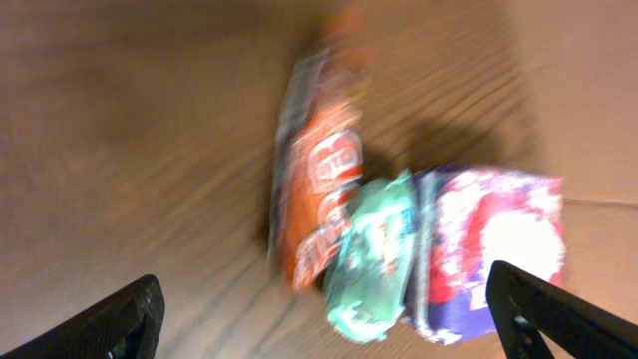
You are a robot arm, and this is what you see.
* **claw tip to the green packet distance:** 0.127 metres
